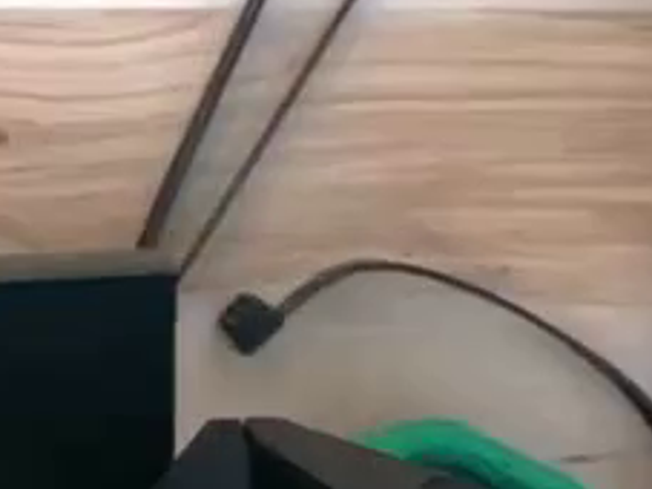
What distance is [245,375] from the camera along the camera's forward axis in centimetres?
13.4

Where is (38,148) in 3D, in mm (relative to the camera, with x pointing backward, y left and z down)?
(-121, 39, -13)

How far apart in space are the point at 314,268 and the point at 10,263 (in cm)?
4.4

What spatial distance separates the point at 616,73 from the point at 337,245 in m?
0.05

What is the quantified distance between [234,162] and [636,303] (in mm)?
69

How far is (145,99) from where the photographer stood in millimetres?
126

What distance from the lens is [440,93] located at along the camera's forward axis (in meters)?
0.14

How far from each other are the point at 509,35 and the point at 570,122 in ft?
0.05

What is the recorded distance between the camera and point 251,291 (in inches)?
5.26

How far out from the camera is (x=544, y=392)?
152 millimetres

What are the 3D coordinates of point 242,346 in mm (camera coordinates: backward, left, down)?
(-132, 12, 15)

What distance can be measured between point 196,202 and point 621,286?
0.226 feet

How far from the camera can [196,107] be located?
0.422 feet

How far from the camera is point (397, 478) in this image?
0.277ft

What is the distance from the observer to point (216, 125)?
13.0 centimetres

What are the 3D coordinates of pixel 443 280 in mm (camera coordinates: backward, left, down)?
(-144, -17, 6)

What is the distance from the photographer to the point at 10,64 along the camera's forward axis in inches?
4.70

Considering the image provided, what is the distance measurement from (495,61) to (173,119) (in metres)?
0.05
